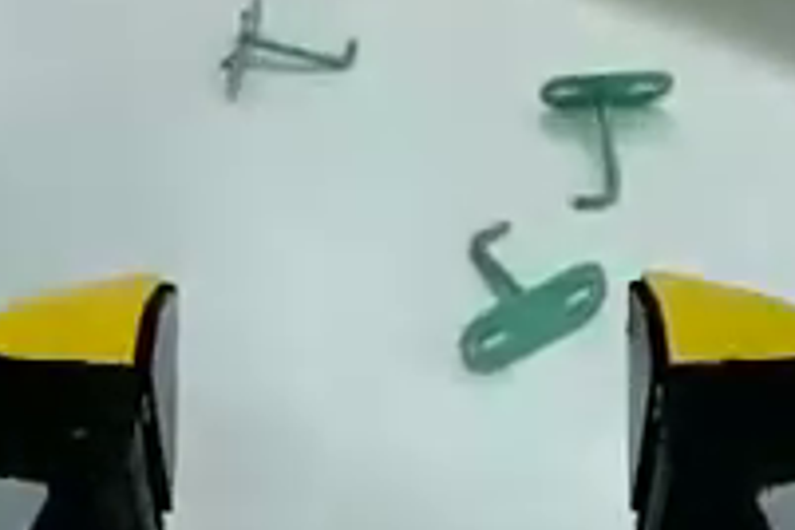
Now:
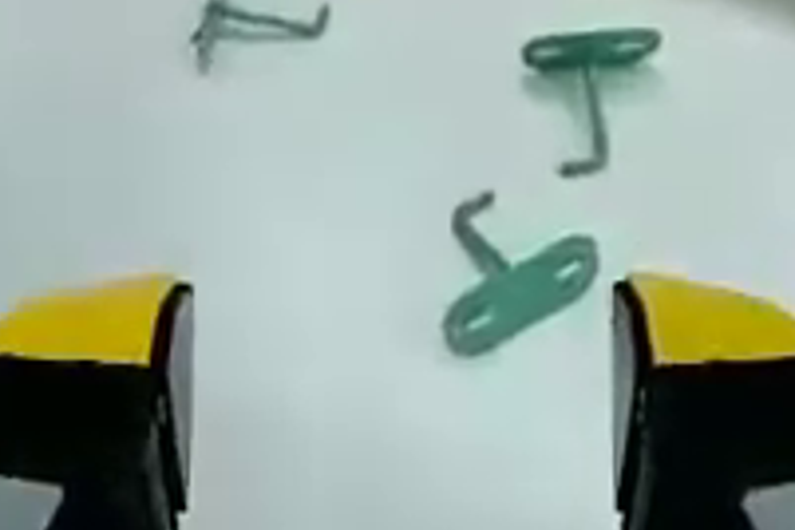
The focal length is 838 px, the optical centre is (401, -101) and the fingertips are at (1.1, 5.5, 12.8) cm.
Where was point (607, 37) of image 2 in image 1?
[620, 79]
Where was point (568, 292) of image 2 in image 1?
[578, 316]
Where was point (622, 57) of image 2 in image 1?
[635, 98]
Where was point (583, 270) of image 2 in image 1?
[592, 296]
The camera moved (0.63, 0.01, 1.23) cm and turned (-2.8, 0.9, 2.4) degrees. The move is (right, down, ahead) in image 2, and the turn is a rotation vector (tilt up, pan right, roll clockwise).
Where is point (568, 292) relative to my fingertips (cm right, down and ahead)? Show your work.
Same point in image 1: (578, 316)
Lens distortion: too large to triangulate
Depth by eye ≈ 19.7 cm
Right of the camera ≈ 4.3 cm
Down from the camera ≈ 10.2 cm
From the fingertips = (right, down, depth) - fingertips = (4.3, 10.2, 19.7) - (1.1, 5.5, 12.8) = (3.2, 4.7, 6.9) cm
Would closing now pinch that exact spot? no
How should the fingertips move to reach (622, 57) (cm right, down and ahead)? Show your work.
Same point in image 1: (635, 98)
Lens distortion: too large to triangulate
Depth by eye ≈ 26.0 cm
Right of the camera ≈ 7.1 cm
Down from the camera ≈ 5.1 cm
From the fingertips = (right, down, depth) - fingertips = (7.1, 5.1, 26.0) - (1.1, 5.5, 12.8) = (6.0, -0.4, 13.2) cm
Would closing now pinch that exact spot? no
